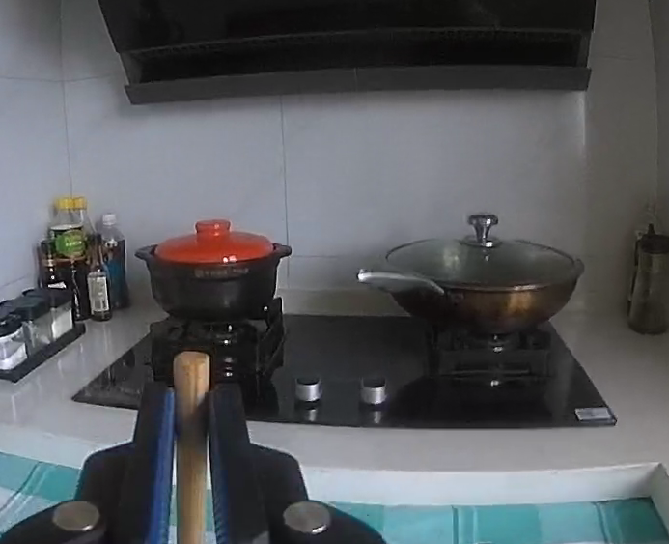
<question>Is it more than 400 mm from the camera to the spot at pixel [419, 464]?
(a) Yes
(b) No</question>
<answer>a</answer>
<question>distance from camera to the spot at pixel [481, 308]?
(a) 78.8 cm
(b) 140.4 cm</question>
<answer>a</answer>
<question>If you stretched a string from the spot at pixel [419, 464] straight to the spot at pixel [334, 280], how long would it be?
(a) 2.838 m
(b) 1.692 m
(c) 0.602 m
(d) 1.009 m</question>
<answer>c</answer>
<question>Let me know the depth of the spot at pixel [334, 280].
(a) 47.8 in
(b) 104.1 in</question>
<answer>a</answer>
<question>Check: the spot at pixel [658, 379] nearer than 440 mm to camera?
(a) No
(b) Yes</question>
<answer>a</answer>
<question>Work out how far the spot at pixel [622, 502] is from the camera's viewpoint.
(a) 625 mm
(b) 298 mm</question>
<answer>a</answer>
